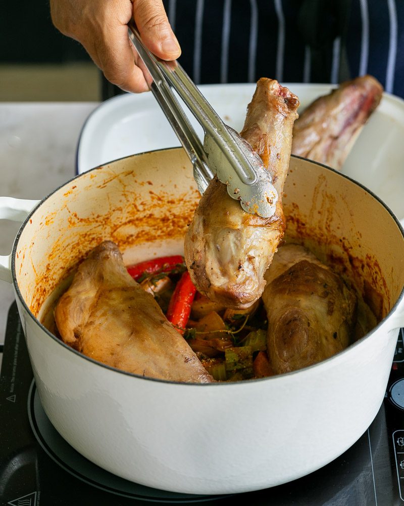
Input: How wide should I open the fingers to get around the metal tongs at <216, 137> (cm)?
Output: roughly 3.3 cm
Input: Any idea how wide the red chili pepper at <181, 302> is (cm)?
Output: roughly 1.9 cm
Input: Where along the depth axis is the tongs handle arm at <173, 111>, counting from the camera (cm)?
Output: roughly 75.2 cm
Input: Seen from the camera, which is farther off, the red chili pepper at <181, 302> or the metal tongs at <216, 137>?
Output: the red chili pepper
